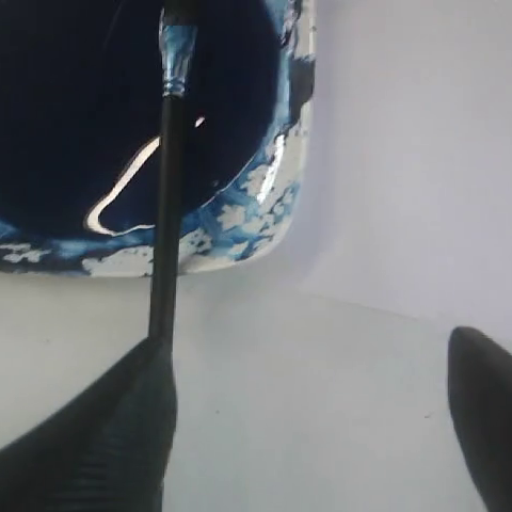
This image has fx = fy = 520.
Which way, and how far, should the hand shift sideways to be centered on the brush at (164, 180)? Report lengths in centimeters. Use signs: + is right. -7.0
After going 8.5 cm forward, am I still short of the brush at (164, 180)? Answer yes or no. Yes.
